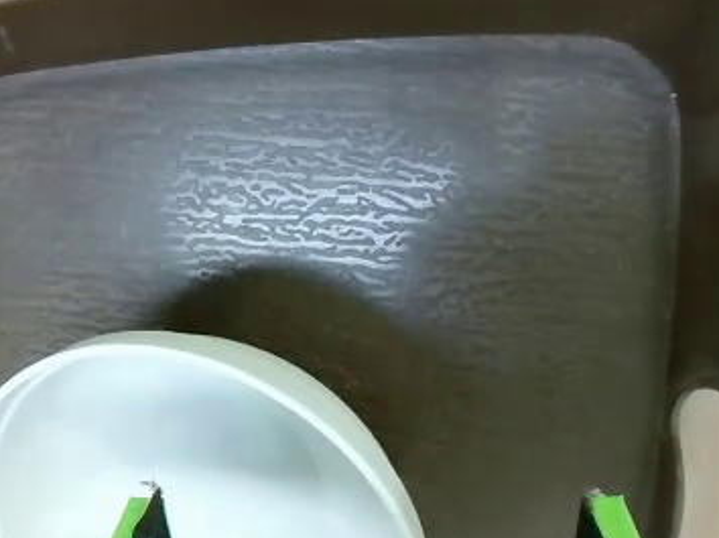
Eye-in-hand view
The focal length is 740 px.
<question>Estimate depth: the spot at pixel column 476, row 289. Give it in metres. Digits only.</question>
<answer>0.180</answer>
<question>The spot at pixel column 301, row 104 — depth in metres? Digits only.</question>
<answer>0.175</answer>
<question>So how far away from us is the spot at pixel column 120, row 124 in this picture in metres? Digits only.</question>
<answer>0.183</answer>
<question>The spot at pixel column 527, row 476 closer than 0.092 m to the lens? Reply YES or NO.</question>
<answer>NO</answer>
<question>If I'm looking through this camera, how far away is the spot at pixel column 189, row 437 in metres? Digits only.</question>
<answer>0.163</answer>
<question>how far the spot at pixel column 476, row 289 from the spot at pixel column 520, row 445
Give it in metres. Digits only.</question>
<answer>0.044</answer>
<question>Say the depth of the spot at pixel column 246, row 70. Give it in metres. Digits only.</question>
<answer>0.176</answer>
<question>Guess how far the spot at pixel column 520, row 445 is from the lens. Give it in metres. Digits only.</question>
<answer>0.187</answer>
